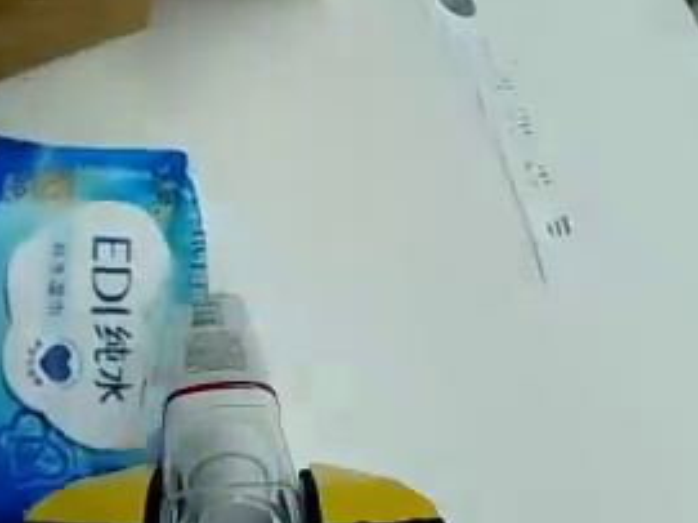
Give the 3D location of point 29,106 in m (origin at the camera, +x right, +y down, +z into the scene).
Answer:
(-0.178, -0.088, 0.259)

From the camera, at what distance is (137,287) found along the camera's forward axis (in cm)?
22.0

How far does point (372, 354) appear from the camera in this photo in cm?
29.7

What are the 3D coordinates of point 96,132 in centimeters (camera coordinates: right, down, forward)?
(-13.8, -7.2, 27.1)

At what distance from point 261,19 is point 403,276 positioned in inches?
7.68

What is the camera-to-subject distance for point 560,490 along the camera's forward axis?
324 mm

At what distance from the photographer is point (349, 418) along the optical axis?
0.922ft

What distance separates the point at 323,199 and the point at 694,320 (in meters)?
0.376

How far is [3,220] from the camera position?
202 mm

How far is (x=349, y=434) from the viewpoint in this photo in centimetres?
27.9

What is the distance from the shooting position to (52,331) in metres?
0.197

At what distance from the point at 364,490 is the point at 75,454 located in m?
0.148

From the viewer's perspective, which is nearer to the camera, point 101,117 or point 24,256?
point 24,256

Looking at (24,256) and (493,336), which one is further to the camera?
(493,336)

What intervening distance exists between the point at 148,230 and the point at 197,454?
5.85 inches

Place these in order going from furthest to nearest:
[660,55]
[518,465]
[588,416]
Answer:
[660,55], [588,416], [518,465]

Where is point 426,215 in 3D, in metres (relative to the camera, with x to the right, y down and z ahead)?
(0.049, -0.029, 0.339)

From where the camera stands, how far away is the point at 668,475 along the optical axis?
37.3 centimetres

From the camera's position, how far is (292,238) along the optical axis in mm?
299

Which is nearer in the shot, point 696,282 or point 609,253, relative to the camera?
point 609,253

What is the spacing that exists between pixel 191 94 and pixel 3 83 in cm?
11.5

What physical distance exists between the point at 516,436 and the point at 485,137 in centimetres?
20.6

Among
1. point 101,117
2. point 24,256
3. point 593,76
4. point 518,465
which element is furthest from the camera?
point 593,76
